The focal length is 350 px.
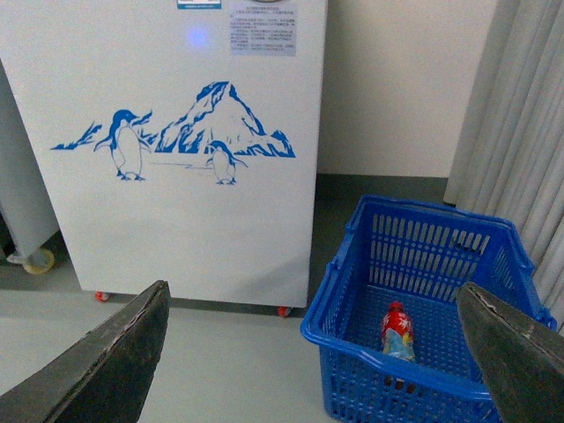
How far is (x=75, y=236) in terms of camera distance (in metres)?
0.70

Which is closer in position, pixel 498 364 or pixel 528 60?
pixel 498 364

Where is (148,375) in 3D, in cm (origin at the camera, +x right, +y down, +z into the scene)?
(-3.3, 4.0, 8.6)

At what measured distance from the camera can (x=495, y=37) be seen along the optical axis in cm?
82.6

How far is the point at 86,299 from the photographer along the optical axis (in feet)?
2.85

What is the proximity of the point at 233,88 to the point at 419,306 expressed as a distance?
2.062ft

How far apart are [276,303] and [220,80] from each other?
464mm

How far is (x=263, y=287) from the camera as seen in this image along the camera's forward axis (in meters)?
0.73

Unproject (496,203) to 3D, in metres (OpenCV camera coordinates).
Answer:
(0.555, -0.033, 0.901)

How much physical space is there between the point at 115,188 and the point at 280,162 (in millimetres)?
306

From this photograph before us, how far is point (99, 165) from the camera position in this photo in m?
0.61

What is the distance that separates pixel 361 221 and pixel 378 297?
20.3 centimetres

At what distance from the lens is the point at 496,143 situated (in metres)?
0.92

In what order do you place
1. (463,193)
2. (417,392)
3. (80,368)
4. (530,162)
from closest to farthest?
1. (80,368)
2. (417,392)
3. (530,162)
4. (463,193)

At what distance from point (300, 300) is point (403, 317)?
210 mm

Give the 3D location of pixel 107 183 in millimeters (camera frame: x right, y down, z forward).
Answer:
(-317, -58, 632)

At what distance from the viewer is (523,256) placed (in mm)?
589

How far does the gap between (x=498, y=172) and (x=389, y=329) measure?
54.5cm

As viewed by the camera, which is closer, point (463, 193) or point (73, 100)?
point (73, 100)

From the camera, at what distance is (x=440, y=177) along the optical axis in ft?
3.54

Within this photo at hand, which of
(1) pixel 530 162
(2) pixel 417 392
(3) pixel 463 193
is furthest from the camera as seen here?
(3) pixel 463 193

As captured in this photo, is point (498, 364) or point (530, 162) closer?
point (498, 364)

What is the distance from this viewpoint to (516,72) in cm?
81.4
